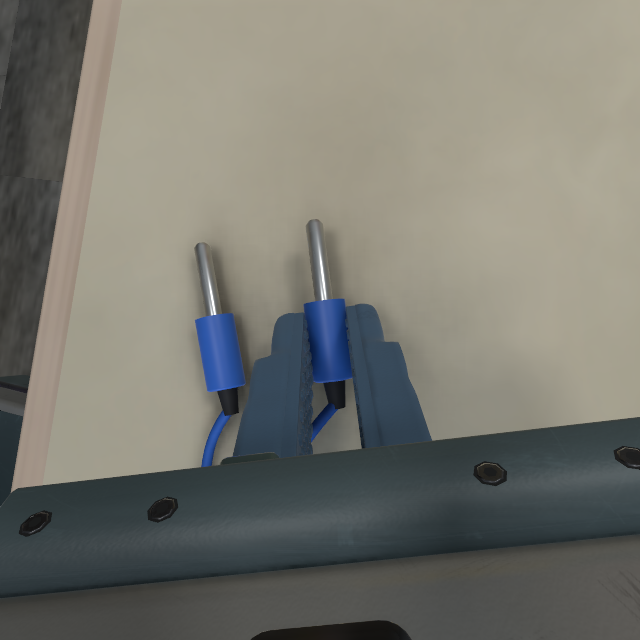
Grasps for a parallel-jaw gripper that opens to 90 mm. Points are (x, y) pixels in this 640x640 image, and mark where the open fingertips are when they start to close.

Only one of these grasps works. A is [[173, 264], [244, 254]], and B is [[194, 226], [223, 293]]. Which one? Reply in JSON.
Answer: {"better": "A", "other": "finger_hits_object"}

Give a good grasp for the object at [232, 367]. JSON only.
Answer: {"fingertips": [[174, 354], [274, 353]]}

